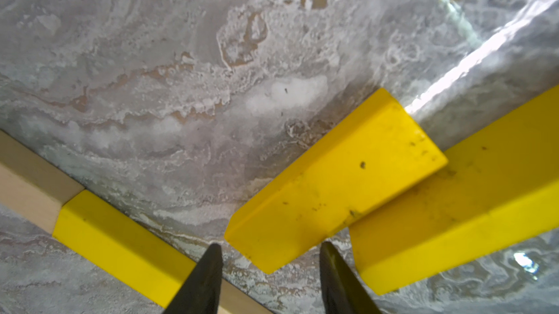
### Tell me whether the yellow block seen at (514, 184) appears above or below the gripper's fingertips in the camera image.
Above

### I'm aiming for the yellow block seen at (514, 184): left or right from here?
Right

